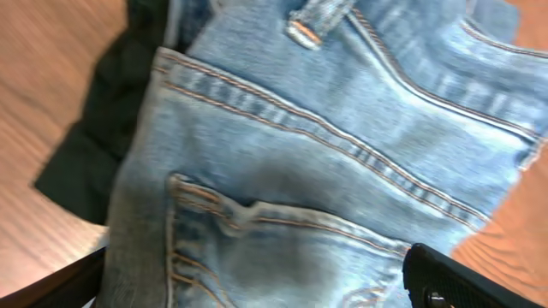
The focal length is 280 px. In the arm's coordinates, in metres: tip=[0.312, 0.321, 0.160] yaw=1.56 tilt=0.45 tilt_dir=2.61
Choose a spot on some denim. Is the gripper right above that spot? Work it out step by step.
Denim: pixel (341, 133)
Where the gripper would land: (232, 181)
Offset right in the picture: about 0.104 m
Offset up in the picture: about 0.043 m
Picture right, in the arm's axes = (cos(yaw), sin(yaw)) = (cos(1.56), sin(1.56)) = (0.011, 1.000)
Picture up, in the arm's axes = (-sin(yaw), cos(yaw)) = (-1.000, 0.011)
Move = offset right * picture right + offset up * picture up = 0.104 * (0.011, 1.000) + 0.043 * (-1.000, 0.011) = (-0.042, 0.104) m
New position = tip + move = (0.312, 0.321) + (-0.042, 0.104) = (0.270, 0.425) m
Length of the move = sqrt((-0.042)^2 + 0.104^2) = 0.112 m
Lined up (within 0.02 m)? 0.112 >= 0.02, so no
